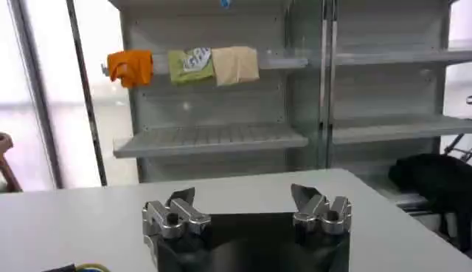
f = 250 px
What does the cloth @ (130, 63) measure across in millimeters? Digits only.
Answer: 184
